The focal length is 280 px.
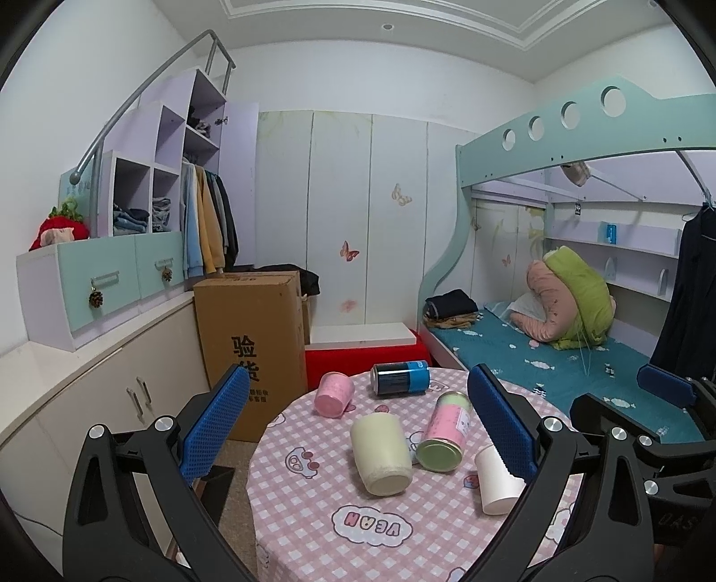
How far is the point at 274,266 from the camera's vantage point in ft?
5.528

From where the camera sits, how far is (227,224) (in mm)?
1429

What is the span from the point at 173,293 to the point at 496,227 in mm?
2094

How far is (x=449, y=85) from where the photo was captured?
64.09 inches

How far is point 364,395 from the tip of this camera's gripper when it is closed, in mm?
445

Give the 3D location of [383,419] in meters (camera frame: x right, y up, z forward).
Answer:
(0.034, -0.179, 0.347)

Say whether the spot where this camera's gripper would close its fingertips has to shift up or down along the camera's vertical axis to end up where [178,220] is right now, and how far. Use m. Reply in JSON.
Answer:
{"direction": "up", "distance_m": 0.350}

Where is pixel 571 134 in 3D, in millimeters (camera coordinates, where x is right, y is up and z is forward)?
(824, 597, 694)

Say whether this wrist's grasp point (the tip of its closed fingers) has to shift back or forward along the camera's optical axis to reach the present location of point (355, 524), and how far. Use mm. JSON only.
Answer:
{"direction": "forward", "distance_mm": 108}

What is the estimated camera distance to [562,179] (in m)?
1.614

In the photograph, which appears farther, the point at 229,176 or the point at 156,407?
the point at 229,176

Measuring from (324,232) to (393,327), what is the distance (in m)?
0.762

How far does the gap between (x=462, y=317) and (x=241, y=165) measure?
1697 millimetres

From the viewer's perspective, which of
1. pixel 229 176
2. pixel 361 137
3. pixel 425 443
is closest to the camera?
pixel 425 443

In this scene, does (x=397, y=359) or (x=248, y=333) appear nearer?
(x=248, y=333)

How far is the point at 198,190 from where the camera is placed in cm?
110.9

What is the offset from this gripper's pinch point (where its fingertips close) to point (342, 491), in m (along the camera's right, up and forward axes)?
(-0.021, -0.236, 0.162)

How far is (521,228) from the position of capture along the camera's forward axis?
1881 mm

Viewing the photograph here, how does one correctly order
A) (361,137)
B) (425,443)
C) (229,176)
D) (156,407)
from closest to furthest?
(425,443) → (156,407) → (229,176) → (361,137)

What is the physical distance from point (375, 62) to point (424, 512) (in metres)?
2.333

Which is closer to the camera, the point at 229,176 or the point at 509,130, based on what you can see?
the point at 509,130

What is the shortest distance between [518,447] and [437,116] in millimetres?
2138

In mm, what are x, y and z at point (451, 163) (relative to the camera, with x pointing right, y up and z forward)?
(657, 890, 1736)

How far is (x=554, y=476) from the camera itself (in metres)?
0.043

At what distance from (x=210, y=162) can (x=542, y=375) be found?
220.1cm

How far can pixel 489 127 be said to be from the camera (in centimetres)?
173.4

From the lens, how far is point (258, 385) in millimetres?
1122
